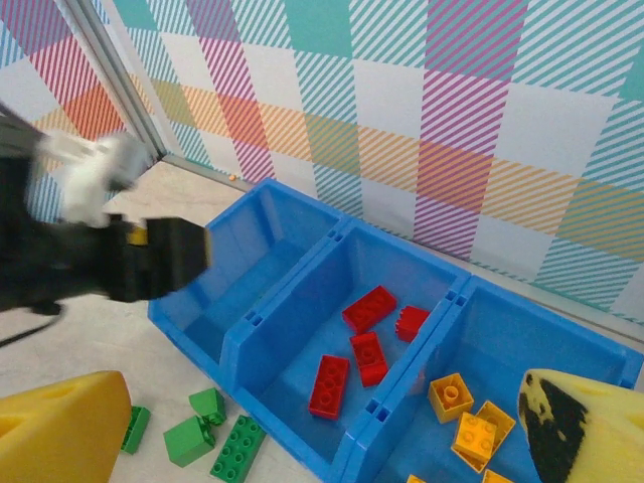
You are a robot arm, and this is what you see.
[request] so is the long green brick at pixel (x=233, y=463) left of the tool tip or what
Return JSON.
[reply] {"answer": true}
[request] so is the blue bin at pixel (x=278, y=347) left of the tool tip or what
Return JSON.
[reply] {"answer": true}
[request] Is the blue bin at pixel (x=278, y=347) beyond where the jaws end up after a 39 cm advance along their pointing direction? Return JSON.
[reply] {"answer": false}
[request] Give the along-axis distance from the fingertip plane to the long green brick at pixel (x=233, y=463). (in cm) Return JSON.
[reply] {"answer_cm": 19.4}
